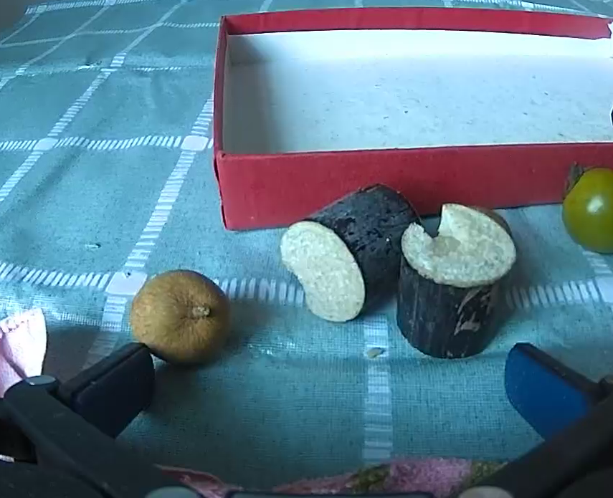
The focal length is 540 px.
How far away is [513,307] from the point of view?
0.170 meters

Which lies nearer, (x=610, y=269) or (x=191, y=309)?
(x=191, y=309)

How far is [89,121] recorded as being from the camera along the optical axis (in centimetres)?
28.2

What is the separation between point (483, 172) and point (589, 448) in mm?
137

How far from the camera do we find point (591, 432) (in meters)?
0.075

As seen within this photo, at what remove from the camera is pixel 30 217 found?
0.213 m

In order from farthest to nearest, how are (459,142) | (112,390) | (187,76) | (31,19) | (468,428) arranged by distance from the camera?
(31,19), (187,76), (459,142), (468,428), (112,390)

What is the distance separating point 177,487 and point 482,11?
35.9 cm

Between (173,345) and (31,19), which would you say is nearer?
(173,345)

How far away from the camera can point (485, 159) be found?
0.187m

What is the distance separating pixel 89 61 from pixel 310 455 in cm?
33.3

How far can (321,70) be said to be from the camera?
0.315 meters

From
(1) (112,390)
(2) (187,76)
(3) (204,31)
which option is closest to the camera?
(1) (112,390)

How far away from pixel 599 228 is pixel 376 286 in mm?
91

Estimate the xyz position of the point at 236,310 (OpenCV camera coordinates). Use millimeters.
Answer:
(-23, 20, 172)

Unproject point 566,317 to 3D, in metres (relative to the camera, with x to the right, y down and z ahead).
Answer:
(0.088, 0.024, 0.165)

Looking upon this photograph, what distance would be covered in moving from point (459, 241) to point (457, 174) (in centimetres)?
4.7

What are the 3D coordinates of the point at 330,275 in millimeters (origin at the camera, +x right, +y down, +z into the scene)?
(7, 8, 161)

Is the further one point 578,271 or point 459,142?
point 459,142

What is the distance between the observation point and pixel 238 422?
0.141 metres

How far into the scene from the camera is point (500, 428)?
135 mm

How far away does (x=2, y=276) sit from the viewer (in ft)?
0.597

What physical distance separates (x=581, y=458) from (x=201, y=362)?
112 mm
